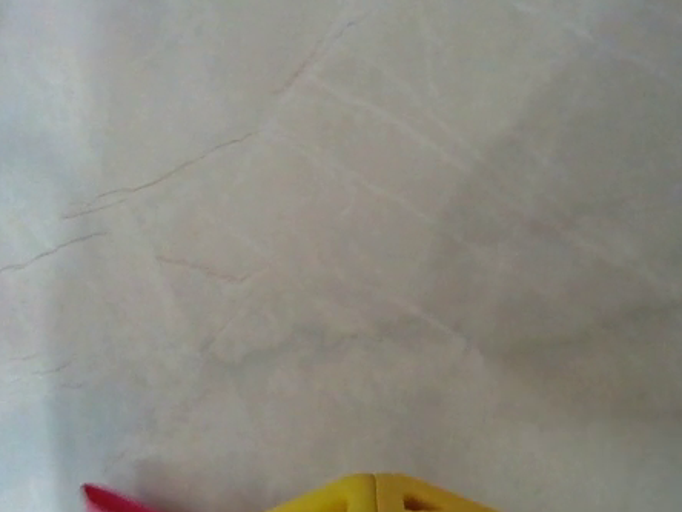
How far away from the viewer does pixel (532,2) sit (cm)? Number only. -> 7.6
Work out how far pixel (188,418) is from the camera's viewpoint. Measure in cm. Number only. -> 13.5
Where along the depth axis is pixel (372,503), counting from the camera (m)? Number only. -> 0.078
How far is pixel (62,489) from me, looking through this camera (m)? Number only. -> 0.182
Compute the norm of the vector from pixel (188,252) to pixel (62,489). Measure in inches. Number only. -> 4.1
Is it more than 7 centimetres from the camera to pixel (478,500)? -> Yep
